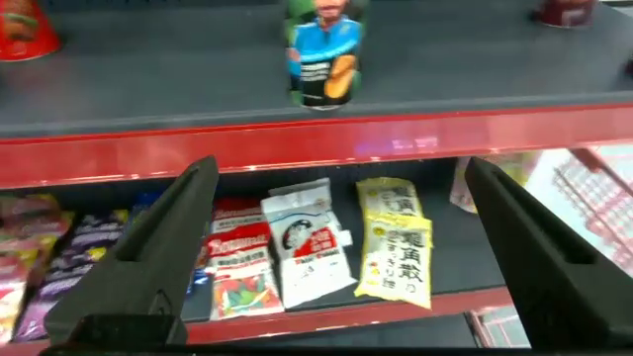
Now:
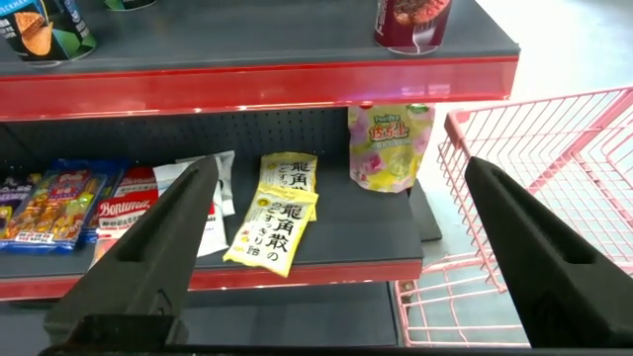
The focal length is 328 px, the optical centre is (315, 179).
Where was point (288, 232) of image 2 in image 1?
[417, 262]
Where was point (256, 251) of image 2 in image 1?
[392, 284]
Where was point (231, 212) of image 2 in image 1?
[349, 242]
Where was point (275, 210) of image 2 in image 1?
[395, 238]
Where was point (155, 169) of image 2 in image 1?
[263, 202]
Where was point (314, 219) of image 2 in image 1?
[432, 245]
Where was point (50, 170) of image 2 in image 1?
[137, 205]
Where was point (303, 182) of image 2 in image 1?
[410, 208]
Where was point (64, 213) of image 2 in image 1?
hidden
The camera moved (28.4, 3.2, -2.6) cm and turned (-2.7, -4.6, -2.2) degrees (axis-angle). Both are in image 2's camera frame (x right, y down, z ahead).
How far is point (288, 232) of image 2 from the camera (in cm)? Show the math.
In image 1: (417, 262)
Lens distortion: small
Corrected for the turn = (417, 262) rotated by (2.7, 4.6, 2.2) degrees = (442, 252)
Parallax in x = 442 − 288 = 154 px
Pixels from centre = 442 − 315 = 127 px
Depth = (focal length × move right − pixels from centre × move ahead) ÷ parallax = (328 × 28.4 − 127 × (-2.6)) ÷ 154 = (9315.2 − (-330.2)) ÷ 154 = 9645.4 ÷ 154 = 62.6 cm
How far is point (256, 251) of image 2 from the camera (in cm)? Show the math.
In image 1: (392, 284)
Lens distortion: small
Corrected for the turn = (392, 284) rotated by (2.7, 4.6, 2.2) degrees = (415, 273)
Parallax in x = 415 − 256 = 159 px
Pixels from centre = 415 − 315 = 100 px
Depth = (focal length × move right − pixels from centre × move ahead) ÷ parallax = (328 × 28.4 − 100 × (-2.6)) ÷ 159 = (9315.2 − (-260)) ÷ 159 = 9575.2 ÷ 159 = 60.2 cm
